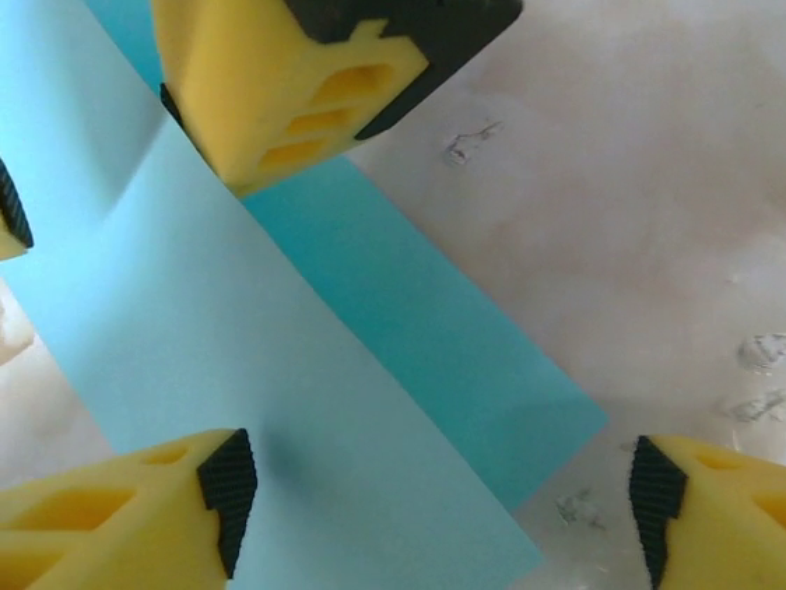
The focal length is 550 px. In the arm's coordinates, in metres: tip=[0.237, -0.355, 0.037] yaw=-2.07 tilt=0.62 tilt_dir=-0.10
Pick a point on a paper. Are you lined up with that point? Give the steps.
Paper: pixel (505, 404)
Going straight down, the gripper lands at: (472, 432)
Gap right in the image: about 0.007 m
Gap up in the image: about 0.006 m
Image right, in the arm's axes = (cos(yaw), sin(yaw)) = (cos(-2.07), sin(-2.07)) = (-0.479, -0.878)
Image up, in the arm's axes = (-sin(yaw), cos(yaw)) = (0.878, -0.479)
Move = gap right * image right + gap up * image up = 0.007 * (-0.479, -0.878) + 0.006 * (0.878, -0.479) = (0.002, -0.009) m
Goal = tip + move = (0.237, -0.355) + (0.002, -0.009) = (0.239, -0.364) m
Distance to move = sqrt(0.002^2 + (-0.009)^2) = 0.009 m
Lined up (within 0.02 m)? 0.009 < 0.02, so yes
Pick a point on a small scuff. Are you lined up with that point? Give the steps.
Small scuff: pixel (576, 506)
Going straight down, the gripper lands at: (472, 432)
Gap right in the image: about 0.022 m
Gap up in the image: about -0.013 m
Image right, in the arm's axes = (cos(yaw), sin(yaw)) = (cos(-2.07), sin(-2.07)) = (-0.479, -0.878)
Image up, in the arm's axes = (-sin(yaw), cos(yaw)) = (0.878, -0.479)
Move = gap right * image right + gap up * image up = 0.022 * (-0.479, -0.878) + (-0.013) * (0.878, -0.479) = (-0.022, -0.013) m
Goal = tip + move = (0.237, -0.355) + (-0.022, -0.013) = (0.215, -0.368) m
Distance to move = sqrt((-0.022)^2 + (-0.013)^2) = 0.026 m
Lined up (within 0.02 m)? 0.026 >= 0.02, so no
